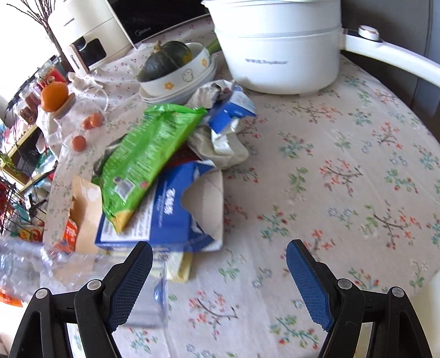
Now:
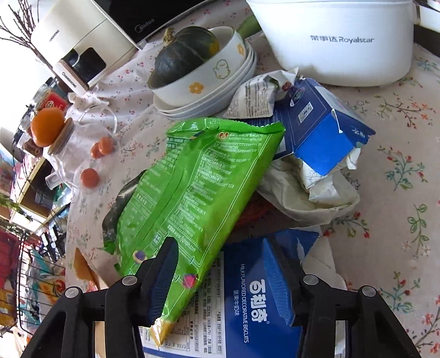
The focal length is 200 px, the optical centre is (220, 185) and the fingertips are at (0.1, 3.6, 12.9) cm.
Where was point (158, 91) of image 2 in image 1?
[143, 84]
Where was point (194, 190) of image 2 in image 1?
[155, 142]
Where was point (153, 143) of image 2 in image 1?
[133, 121]
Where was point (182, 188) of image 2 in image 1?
[148, 142]
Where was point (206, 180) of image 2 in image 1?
[162, 137]
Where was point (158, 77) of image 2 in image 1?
[145, 74]
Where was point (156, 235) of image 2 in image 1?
[129, 167]
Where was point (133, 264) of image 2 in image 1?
[112, 184]
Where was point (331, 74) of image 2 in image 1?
[259, 84]
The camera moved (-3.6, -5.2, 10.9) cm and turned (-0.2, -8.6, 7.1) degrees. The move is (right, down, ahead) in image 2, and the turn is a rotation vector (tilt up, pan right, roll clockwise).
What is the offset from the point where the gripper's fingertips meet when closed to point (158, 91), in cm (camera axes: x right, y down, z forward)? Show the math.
In image 1: (143, 84)
Lens distortion: too large to triangulate
Estimated depth ≈ 24.1 cm
Right of the camera ≈ -8.4 cm
Down from the camera ≈ -12.8 cm
From the fingertips = (right, down, depth) - fingertips = (-8.4, -12.8, 24.1) - (0.1, 3.6, 12.9) = (-8.5, -16.4, 11.2) cm
Would the fingertips close on that exact spot? no
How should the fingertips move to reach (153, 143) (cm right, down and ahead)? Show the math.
In image 1: (133, 121)
Lens distortion: too large to triangulate
Estimated depth ≈ 31.1 cm
Right of the camera ≈ -11.0 cm
Down from the camera ≈ -6.8 cm
From the fingertips = (right, down, depth) - fingertips = (-11.0, -6.8, 31.1) - (0.1, 3.6, 12.9) = (-11.1, -10.4, 18.2) cm
Would the fingertips close on that exact spot? no
